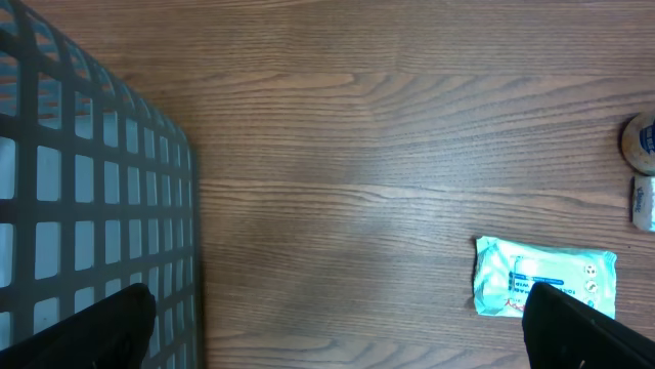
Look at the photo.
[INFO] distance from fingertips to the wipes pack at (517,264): 283 mm
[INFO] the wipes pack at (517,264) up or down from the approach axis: down
